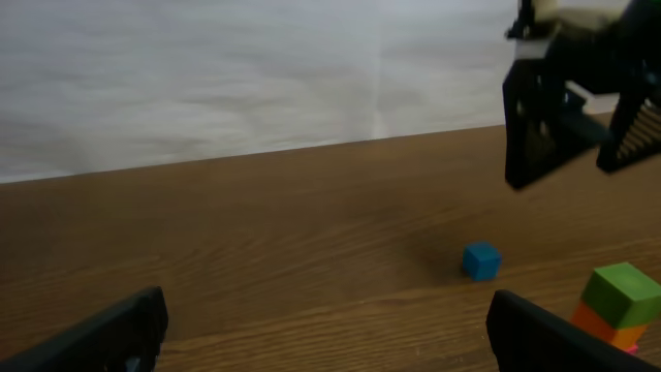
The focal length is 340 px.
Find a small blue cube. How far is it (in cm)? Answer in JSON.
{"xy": [482, 258], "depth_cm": 33.1}
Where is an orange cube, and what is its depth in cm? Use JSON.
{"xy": [623, 337], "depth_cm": 21.5}
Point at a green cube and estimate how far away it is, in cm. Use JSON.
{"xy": [623, 292], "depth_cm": 20.4}
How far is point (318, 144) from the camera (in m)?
0.66
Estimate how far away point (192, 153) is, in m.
0.61
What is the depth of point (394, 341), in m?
0.28
